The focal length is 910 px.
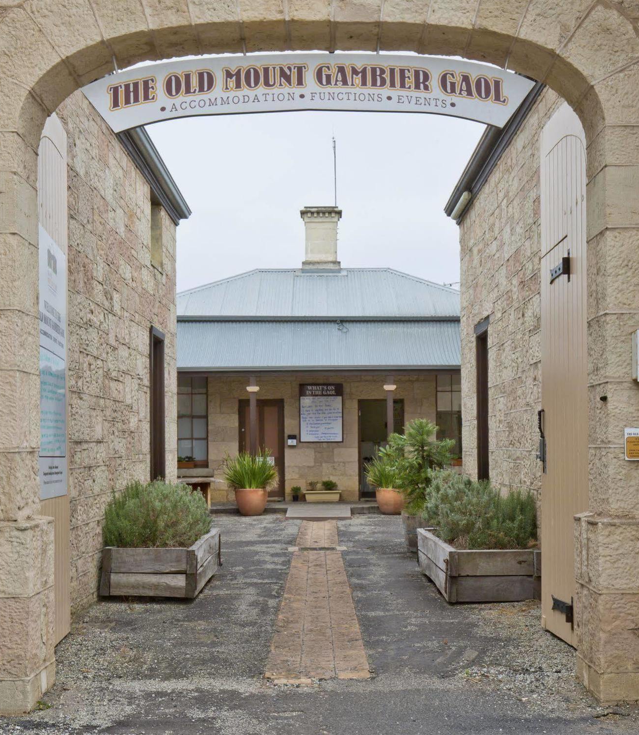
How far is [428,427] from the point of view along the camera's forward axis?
10.9m

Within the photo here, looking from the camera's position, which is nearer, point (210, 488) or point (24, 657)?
point (24, 657)

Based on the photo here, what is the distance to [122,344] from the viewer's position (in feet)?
28.2

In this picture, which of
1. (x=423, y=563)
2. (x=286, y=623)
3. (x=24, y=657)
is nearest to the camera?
(x=24, y=657)

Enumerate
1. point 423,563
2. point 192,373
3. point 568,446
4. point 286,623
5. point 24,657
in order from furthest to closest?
point 192,373 > point 423,563 > point 286,623 > point 568,446 > point 24,657

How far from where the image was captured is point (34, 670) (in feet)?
14.7

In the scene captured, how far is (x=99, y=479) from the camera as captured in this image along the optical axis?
24.6 feet

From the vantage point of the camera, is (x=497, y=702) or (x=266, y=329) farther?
(x=266, y=329)

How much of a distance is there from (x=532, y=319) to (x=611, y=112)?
311 cm

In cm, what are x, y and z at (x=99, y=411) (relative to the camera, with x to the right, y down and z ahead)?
(-182, 37, 755)

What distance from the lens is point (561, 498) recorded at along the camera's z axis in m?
5.81

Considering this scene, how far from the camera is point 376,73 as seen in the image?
533 cm

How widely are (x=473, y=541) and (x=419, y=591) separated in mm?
909

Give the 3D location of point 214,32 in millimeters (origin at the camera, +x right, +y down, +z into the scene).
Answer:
(-547, -1740, 4686)

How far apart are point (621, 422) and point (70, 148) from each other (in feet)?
14.8

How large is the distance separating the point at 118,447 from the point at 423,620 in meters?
3.22

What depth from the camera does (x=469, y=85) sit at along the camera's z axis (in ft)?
17.6

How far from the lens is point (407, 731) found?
13.9 ft

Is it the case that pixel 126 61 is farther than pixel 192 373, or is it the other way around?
pixel 192 373

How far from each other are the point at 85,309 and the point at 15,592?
10.5 ft

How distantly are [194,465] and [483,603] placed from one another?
11.5m

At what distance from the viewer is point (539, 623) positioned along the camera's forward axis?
21.1 feet

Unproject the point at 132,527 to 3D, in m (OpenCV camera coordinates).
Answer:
(-1.56, 1.33, 7.63)
